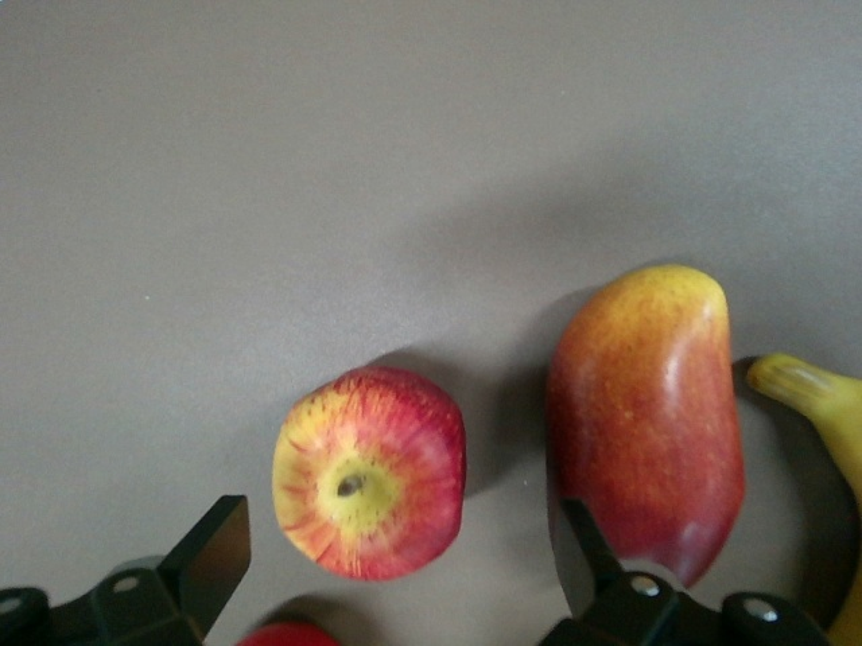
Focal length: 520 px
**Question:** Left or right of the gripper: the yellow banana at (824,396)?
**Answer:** right

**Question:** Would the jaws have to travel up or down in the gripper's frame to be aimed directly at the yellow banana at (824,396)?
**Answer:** up

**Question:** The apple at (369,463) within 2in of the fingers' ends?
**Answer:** Yep.

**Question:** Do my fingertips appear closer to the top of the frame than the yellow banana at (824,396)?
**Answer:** Nope.

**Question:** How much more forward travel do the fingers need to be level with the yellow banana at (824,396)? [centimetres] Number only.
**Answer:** 3

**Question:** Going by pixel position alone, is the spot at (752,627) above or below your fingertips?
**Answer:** Below.

